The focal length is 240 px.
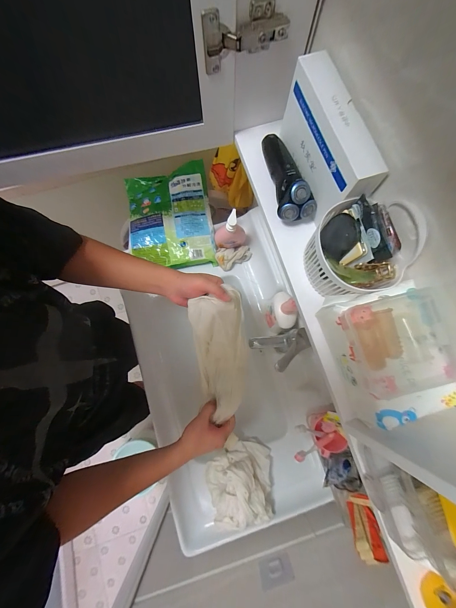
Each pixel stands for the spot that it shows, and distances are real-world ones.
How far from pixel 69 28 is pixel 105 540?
6.137 ft

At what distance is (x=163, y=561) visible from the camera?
592mm

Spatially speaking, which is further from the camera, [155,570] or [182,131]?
[155,570]

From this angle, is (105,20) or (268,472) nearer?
(105,20)

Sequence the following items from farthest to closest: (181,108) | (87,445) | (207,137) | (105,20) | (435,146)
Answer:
(87,445), (207,137), (181,108), (105,20), (435,146)

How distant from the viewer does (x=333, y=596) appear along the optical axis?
0.432m

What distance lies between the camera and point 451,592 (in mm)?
268

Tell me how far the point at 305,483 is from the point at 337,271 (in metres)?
0.608

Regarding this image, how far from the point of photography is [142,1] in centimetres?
22.0

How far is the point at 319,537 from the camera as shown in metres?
0.544

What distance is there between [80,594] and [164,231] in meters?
1.794

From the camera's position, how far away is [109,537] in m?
1.244

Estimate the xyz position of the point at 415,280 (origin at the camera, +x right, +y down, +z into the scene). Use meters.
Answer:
(0.224, -0.028, 0.286)

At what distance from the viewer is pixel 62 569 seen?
4.045 feet

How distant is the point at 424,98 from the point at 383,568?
71.7 cm

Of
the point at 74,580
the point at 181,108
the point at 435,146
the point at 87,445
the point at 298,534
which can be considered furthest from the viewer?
the point at 74,580

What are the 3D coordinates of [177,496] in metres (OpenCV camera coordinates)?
(-0.127, 0.484, 0.603)

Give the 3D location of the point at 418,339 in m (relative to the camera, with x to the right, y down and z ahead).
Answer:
(0.211, 0.039, 0.265)

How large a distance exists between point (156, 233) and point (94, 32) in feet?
1.449

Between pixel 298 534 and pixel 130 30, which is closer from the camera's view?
pixel 130 30

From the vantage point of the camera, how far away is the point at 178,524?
22.74 inches

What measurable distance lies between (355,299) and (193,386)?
22.42 inches

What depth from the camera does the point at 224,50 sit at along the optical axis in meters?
0.295
